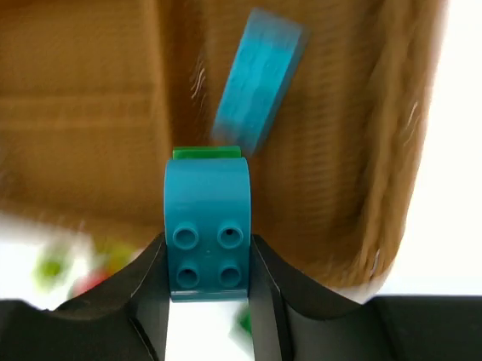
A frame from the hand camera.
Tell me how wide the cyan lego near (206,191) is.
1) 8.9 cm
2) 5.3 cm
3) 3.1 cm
3

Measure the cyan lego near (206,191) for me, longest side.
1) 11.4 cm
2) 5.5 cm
2

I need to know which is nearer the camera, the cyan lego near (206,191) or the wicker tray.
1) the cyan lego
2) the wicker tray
1

